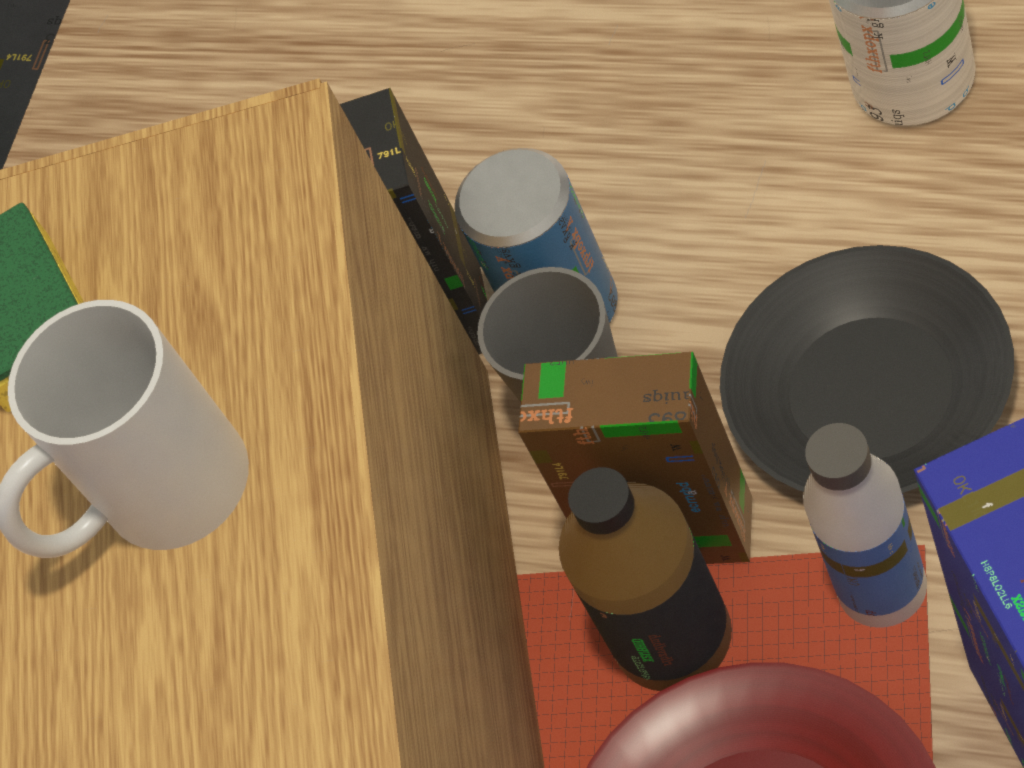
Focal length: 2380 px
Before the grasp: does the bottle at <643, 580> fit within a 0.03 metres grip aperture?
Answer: No.
